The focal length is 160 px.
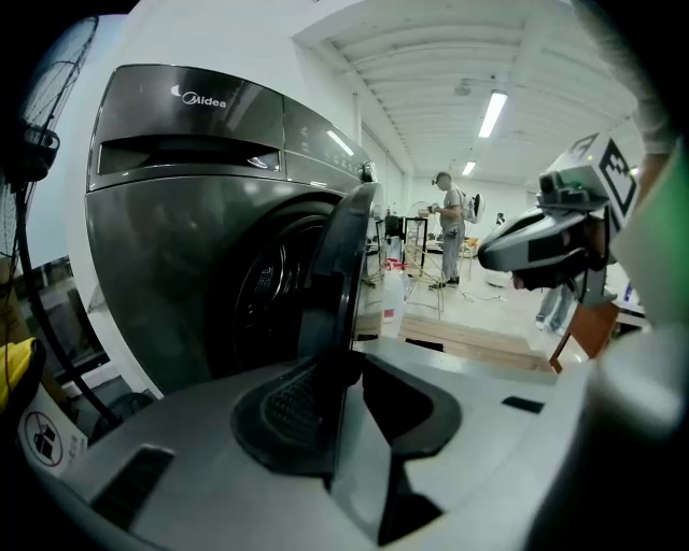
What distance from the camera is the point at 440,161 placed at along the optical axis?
13.182 ft

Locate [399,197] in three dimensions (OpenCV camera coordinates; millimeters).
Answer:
(1743, -2452, 4575)

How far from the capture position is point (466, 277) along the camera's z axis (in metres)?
2.918

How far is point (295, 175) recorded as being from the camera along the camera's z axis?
0.198m

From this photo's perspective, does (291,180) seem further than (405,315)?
No

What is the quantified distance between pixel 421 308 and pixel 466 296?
957 millimetres

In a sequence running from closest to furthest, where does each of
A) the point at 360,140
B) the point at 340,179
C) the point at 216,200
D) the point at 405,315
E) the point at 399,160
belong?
the point at 216,200 → the point at 340,179 → the point at 405,315 → the point at 360,140 → the point at 399,160

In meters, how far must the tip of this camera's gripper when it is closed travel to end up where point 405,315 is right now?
1.544

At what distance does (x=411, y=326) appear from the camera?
4.141ft

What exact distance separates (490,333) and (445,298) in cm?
94.9

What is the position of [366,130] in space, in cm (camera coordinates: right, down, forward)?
(39.8, -251.1, 222.1)

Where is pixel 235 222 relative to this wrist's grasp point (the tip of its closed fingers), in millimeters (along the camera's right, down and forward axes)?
(-123, -112, 40)

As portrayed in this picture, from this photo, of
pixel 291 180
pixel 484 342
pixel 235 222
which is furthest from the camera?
pixel 484 342

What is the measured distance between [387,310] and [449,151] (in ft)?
15.923

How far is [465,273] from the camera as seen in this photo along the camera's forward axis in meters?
3.092

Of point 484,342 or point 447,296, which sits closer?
point 484,342

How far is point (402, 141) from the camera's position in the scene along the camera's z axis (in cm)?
315.5

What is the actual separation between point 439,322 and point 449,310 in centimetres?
54.7

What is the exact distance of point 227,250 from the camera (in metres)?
0.150

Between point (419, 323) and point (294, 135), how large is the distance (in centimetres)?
151.2

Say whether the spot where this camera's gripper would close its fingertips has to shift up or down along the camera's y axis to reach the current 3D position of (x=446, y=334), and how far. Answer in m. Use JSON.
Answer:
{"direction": "down", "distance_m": 0.406}

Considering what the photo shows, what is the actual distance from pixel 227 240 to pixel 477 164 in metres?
5.949

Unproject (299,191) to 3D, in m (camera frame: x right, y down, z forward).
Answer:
(-0.061, -0.121, 0.210)

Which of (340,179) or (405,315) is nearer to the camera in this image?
(340,179)

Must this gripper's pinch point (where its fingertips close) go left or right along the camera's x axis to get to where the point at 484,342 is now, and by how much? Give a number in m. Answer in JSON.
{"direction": "right", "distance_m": 1.102}

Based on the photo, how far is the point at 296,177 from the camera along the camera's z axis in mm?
200

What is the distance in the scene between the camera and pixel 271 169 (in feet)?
0.550
